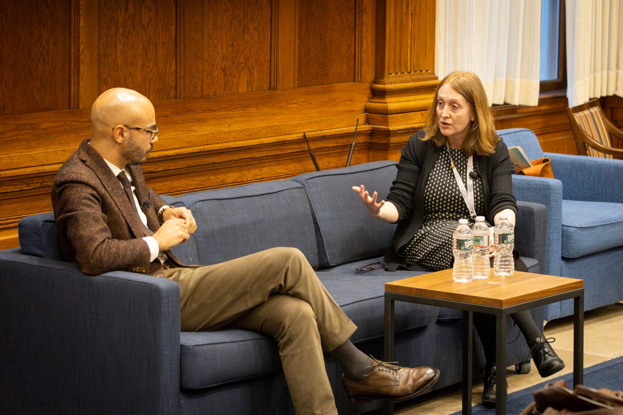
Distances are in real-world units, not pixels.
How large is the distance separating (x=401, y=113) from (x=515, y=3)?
2.37 meters

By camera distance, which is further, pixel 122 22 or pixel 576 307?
pixel 122 22

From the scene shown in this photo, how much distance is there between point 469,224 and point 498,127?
4827 millimetres

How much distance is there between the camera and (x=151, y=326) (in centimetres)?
507

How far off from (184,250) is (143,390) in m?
1.18

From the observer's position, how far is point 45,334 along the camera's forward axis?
18.1 ft

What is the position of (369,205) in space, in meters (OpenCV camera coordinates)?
(0.22, -0.01, 6.64)

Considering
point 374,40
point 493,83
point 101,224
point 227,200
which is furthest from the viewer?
point 493,83

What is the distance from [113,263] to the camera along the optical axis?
5205mm

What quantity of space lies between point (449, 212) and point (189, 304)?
183cm

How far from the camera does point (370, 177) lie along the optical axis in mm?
7753

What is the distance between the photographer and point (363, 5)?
9.38 metres

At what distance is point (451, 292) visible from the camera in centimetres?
550

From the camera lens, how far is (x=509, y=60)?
38.4 ft

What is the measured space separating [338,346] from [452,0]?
5.42 m

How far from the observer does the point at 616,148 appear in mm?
12071

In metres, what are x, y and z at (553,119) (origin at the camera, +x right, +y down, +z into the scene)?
(1.77, -0.64, 12.65)

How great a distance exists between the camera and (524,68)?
11786mm

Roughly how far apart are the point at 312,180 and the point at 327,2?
6.49 feet

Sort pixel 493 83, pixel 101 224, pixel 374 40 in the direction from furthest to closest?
pixel 493 83 → pixel 374 40 → pixel 101 224

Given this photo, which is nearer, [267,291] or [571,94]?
[267,291]

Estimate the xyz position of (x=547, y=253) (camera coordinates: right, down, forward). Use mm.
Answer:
(1112, 217, 8159)
